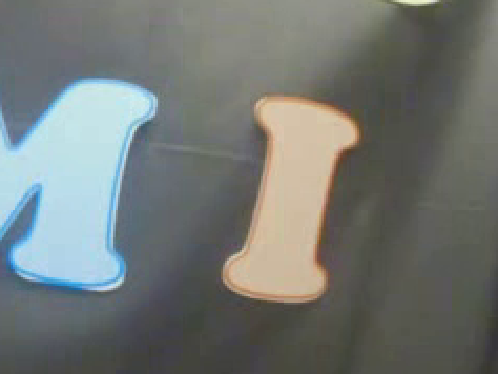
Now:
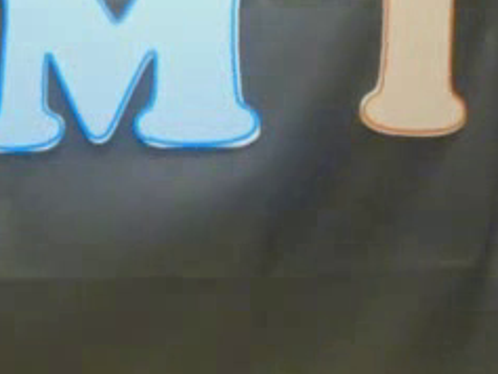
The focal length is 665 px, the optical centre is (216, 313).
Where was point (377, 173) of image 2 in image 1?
[231, 331]
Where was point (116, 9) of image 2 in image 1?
[14, 136]
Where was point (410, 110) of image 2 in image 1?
[272, 275]
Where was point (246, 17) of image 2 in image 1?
[132, 166]
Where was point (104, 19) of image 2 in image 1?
[1, 144]
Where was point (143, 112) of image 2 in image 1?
[19, 243]
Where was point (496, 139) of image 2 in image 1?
[355, 307]
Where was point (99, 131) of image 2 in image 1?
out of view
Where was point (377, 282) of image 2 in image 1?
out of view
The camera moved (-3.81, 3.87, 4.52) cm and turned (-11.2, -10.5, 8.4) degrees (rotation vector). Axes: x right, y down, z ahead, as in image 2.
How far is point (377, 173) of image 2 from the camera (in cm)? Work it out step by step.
In image 1: (231, 331)
Lens distortion: too large to triangulate
Estimated depth ≈ 79.8 cm
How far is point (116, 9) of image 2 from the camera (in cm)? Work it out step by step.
In image 1: (14, 136)
Lens distortion: too large to triangulate
Estimated depth ≈ 74.2 cm
